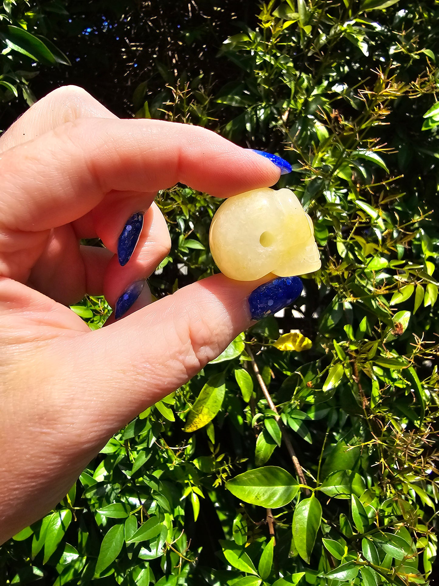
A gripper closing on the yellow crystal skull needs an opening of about 29mm.
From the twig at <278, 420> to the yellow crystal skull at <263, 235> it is 88mm.
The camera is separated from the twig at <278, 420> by 245mm.
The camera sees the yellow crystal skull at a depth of 192mm.
